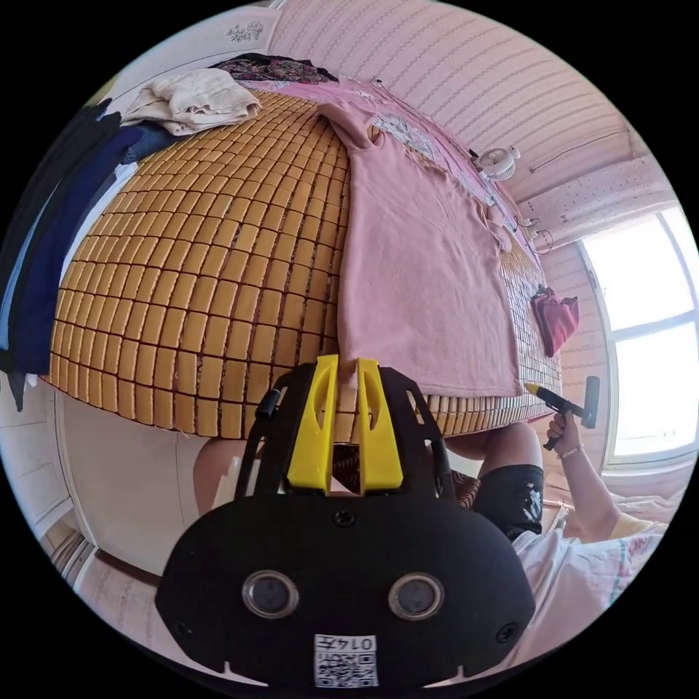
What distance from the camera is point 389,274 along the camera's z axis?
301 mm

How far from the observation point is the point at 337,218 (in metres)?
0.271

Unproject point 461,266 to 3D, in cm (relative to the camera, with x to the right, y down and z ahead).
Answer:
(23.6, -19.9, 38.9)

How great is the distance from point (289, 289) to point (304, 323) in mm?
46

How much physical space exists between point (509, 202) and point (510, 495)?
178.1cm

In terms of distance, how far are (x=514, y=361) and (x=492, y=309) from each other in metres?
0.162

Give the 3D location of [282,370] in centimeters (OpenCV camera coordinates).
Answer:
(-7.8, 1.5, 21.2)

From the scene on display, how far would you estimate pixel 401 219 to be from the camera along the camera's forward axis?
325mm

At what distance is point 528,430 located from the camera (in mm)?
490

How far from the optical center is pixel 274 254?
0.224 m

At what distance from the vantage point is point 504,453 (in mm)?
453

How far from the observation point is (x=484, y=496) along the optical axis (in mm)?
344

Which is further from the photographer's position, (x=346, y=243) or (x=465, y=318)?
(x=465, y=318)

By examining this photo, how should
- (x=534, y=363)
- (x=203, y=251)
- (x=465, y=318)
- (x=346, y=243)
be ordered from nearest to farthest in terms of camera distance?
(x=203, y=251) → (x=346, y=243) → (x=465, y=318) → (x=534, y=363)

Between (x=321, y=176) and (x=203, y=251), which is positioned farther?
(x=321, y=176)

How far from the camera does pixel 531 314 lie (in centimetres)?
65.5

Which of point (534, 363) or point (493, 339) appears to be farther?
point (534, 363)

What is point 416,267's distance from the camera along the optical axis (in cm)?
32.8

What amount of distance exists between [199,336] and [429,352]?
0.312m

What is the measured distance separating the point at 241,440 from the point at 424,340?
0.290 meters

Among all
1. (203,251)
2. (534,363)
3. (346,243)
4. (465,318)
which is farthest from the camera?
(534,363)

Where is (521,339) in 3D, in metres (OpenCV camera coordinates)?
(0.559, -0.057, 0.546)

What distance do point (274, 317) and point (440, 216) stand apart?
44.9 centimetres
